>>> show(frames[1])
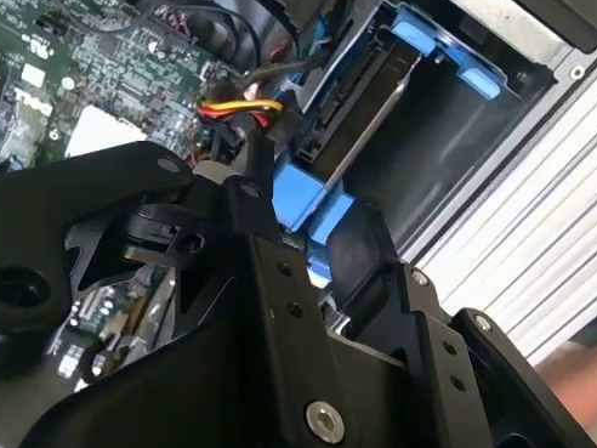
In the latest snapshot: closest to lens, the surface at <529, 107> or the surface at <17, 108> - the surface at <529, 107>
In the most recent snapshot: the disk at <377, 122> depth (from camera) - 197 mm
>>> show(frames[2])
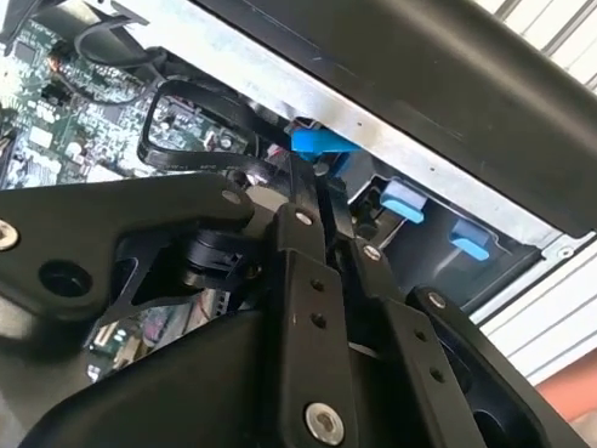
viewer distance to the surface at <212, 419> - 67 mm
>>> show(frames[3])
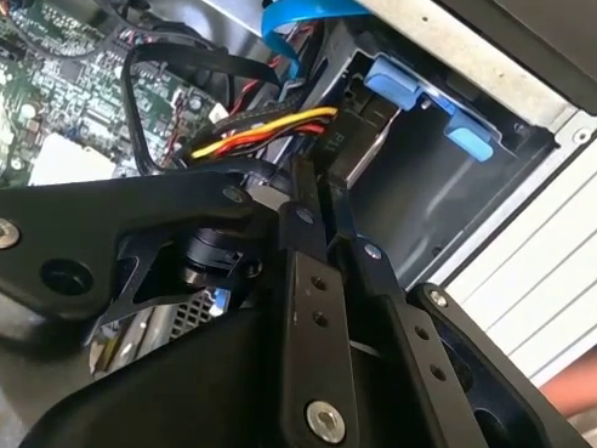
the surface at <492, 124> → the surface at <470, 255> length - 47 mm
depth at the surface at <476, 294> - 396 mm
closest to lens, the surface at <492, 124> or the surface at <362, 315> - the surface at <362, 315>
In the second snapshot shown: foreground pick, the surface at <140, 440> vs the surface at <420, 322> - the surface at <140, 440>
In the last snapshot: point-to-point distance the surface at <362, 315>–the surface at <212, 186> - 45 mm
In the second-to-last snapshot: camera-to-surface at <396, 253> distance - 262 mm
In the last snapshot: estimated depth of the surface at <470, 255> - 173 mm
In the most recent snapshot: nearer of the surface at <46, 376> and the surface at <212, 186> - the surface at <46, 376>
